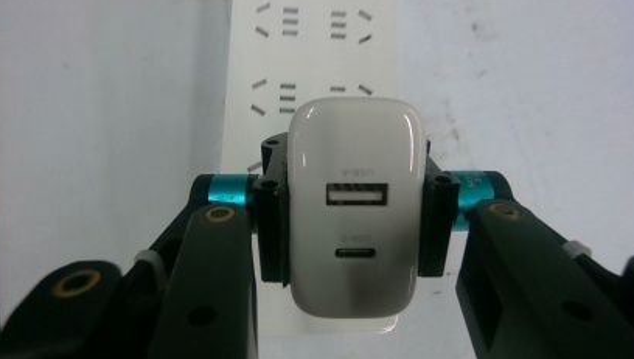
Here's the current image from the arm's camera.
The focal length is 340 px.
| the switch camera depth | Not visible. |
